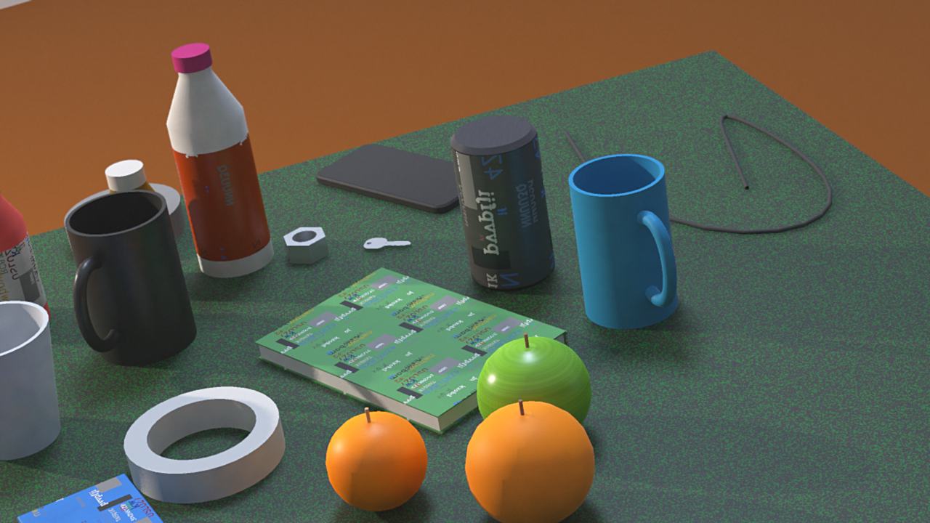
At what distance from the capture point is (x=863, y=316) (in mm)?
1367

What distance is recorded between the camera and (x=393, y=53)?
13.633ft

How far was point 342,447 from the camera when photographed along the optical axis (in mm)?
1214

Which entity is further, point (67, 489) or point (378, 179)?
point (378, 179)

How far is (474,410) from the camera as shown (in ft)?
4.357

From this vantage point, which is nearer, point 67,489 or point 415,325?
point 67,489

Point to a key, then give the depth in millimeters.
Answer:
(383, 245), 1567 millimeters

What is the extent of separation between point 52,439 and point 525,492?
1.298 ft

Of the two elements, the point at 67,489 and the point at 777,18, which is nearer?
the point at 67,489

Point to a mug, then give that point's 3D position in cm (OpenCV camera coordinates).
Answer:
[624, 240], at (11.3, -1.5, 136.5)

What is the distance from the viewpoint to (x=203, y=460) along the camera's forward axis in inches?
50.27

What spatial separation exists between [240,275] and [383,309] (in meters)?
0.170

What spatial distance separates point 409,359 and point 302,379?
8.4cm

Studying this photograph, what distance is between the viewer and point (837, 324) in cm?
136.2

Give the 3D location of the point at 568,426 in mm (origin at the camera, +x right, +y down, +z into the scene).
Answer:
(63, 101, 1174)

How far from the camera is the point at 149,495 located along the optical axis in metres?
1.291

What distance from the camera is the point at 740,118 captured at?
168.7cm

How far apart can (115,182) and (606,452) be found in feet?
1.585

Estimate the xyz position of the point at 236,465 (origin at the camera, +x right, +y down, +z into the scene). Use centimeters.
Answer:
(-15.1, 13.6, 127.3)
